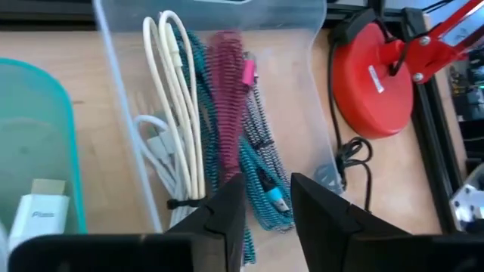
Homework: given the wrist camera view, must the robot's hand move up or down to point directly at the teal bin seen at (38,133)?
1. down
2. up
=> 2
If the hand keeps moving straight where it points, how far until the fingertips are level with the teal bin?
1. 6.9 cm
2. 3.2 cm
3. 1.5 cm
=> 2
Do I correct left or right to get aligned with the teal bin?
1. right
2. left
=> 2
